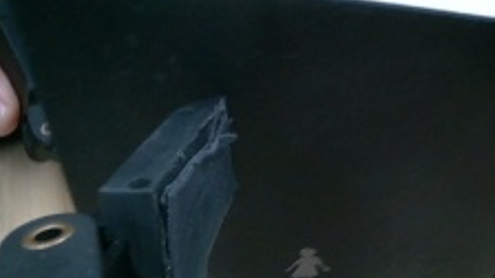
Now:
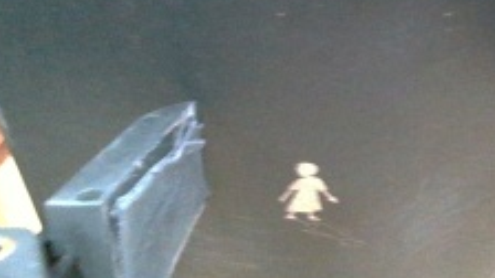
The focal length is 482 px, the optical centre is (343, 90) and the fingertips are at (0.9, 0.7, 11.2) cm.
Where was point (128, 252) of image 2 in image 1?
[175, 238]
